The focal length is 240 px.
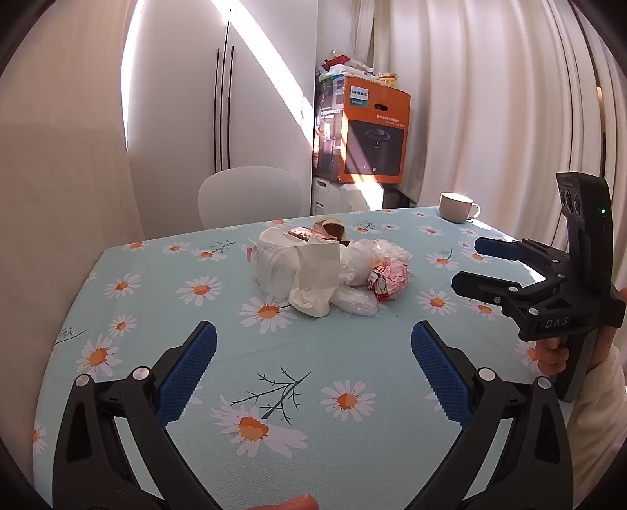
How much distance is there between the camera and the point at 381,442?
0.13 meters

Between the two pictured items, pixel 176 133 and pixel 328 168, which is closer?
pixel 176 133

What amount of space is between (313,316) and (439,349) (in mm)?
180

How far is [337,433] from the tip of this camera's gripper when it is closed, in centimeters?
9.3

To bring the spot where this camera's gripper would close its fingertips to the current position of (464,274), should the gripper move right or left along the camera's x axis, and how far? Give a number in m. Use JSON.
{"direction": "right", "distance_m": 0.109}

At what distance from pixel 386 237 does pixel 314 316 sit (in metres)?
0.28

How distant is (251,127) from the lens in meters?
1.04

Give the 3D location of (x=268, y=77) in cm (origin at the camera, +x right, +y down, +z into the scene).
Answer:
(-22.1, -89.1, 95.2)

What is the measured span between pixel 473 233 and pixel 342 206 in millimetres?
719

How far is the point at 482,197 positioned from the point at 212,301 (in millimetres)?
1127

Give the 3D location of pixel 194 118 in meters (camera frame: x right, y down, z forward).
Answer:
(-0.556, -0.643, 0.903)

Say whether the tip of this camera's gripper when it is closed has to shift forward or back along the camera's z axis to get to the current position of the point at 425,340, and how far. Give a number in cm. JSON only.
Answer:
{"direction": "back", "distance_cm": 3.7}

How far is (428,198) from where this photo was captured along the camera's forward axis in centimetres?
119.2

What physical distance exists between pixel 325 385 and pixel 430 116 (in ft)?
4.38

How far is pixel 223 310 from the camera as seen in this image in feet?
0.83

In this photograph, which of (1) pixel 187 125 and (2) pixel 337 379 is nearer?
(2) pixel 337 379

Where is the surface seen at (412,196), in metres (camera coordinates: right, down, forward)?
(0.594, -0.350, 1.322)

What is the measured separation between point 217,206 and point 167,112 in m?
0.60

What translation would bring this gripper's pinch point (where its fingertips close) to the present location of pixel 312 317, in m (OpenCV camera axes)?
(0.000, 0.031, 0.122)

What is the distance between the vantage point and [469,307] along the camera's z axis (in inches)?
10.44

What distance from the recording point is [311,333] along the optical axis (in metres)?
0.23

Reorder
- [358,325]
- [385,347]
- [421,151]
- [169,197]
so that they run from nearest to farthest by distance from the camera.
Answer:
1. [385,347]
2. [358,325]
3. [169,197]
4. [421,151]

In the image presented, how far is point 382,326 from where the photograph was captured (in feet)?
0.79

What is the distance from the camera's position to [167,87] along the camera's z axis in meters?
0.77

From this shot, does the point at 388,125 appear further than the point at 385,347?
Yes

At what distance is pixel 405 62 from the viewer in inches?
39.95

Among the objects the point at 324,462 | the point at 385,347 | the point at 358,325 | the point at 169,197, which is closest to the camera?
the point at 324,462
